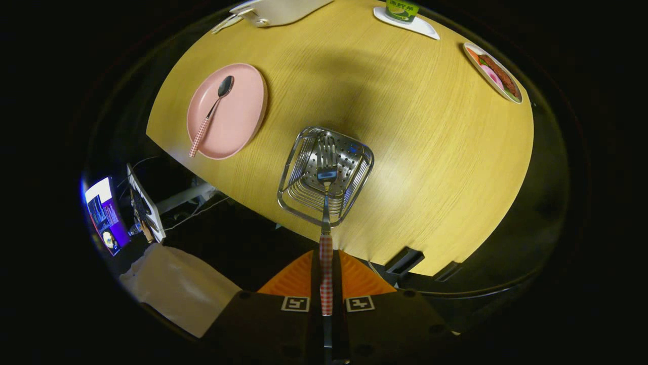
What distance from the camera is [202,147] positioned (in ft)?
0.833

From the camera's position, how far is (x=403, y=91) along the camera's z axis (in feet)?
0.620

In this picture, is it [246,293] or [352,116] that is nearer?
[246,293]

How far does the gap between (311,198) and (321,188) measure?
0.025 meters

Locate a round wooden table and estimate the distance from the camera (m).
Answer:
(415,152), 0.220 m

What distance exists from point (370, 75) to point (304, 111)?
4.86 inches

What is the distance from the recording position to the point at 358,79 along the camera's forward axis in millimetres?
194

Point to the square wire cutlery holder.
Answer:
(293,167)

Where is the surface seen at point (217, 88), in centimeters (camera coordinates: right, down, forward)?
(-22.0, -22.8, 21.2)

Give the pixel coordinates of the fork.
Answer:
(326,203)

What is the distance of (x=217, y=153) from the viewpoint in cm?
25.8

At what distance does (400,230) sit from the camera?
0.888 feet

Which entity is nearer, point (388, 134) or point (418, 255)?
point (388, 134)

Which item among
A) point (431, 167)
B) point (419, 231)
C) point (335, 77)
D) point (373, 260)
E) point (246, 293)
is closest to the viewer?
point (246, 293)

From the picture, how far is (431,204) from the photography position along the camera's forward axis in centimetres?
24.3

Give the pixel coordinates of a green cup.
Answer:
(402, 10)

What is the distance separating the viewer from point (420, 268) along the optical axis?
297 millimetres

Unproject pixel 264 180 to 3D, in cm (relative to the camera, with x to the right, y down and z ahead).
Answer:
(-11.2, -1.8, 27.5)

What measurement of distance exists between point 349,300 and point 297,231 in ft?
0.838

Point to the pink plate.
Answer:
(242, 121)

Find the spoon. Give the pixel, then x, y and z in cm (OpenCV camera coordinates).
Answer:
(210, 114), at (-22.5, -16.4, 22.6)

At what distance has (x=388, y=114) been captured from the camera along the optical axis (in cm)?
20.8

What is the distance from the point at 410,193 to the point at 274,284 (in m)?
0.238
